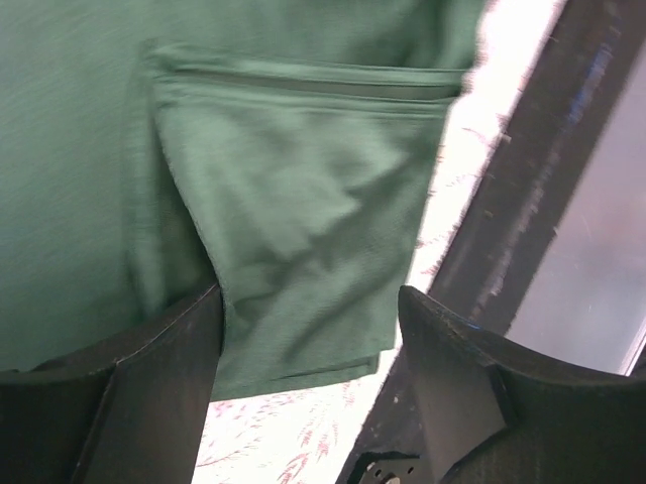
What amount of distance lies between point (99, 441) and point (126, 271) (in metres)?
0.092

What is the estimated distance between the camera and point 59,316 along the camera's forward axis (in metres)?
0.138

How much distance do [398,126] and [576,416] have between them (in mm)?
162

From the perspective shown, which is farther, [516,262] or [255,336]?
[516,262]

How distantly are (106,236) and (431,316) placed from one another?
0.112m

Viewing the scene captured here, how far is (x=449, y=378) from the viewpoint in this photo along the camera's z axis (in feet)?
0.304

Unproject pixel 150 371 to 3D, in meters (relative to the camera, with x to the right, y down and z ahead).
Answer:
(-0.034, 0.026, 0.083)

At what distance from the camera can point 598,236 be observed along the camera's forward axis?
0.385 m

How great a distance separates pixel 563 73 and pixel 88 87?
293 mm

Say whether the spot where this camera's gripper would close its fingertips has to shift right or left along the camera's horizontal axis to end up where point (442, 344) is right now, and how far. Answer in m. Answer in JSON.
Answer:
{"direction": "right", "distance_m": 0.033}

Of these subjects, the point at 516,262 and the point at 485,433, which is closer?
the point at 485,433

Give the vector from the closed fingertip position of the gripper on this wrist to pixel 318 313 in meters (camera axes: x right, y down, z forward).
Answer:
(0.003, 0.017, 0.054)

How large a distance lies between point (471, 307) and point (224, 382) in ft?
0.630

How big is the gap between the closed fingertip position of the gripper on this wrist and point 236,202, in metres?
0.048

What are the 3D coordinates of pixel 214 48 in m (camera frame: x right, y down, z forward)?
(-0.036, -0.070, 0.140)

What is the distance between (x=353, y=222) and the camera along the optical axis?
19.6 cm

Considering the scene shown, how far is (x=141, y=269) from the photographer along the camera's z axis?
0.149m

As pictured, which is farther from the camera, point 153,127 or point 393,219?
point 393,219

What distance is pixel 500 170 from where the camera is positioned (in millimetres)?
262

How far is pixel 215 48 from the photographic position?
0.461 ft

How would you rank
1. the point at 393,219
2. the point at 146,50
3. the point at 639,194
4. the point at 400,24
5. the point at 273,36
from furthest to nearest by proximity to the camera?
the point at 639,194 > the point at 393,219 > the point at 400,24 > the point at 273,36 > the point at 146,50

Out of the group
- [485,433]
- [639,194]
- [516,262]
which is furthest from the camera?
[639,194]

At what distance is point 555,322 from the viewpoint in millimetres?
389

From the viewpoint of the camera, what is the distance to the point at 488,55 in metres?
0.223

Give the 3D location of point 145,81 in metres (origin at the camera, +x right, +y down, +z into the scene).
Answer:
(-0.057, -0.055, 0.132)

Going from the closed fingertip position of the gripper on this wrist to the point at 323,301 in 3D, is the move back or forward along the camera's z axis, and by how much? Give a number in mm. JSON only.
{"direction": "forward", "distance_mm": 54}

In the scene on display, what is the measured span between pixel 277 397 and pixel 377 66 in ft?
0.565
